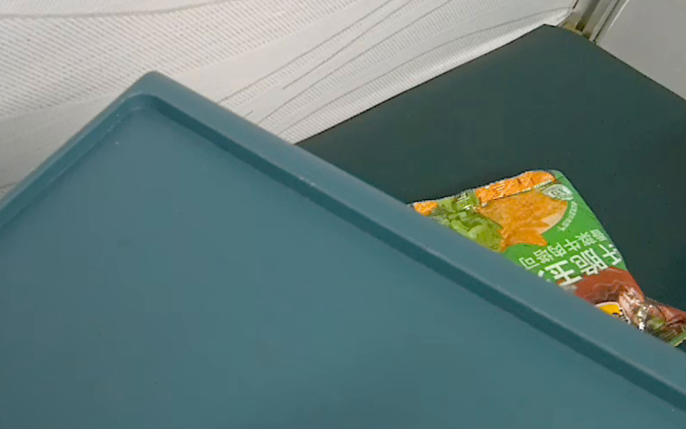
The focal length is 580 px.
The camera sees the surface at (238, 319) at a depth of 131 millimeters.
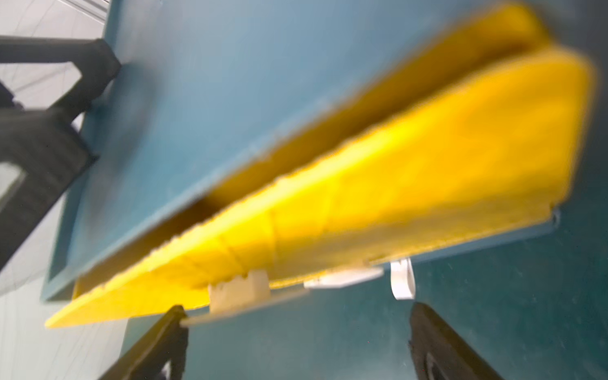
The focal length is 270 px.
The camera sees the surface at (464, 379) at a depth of 70 millimeters.
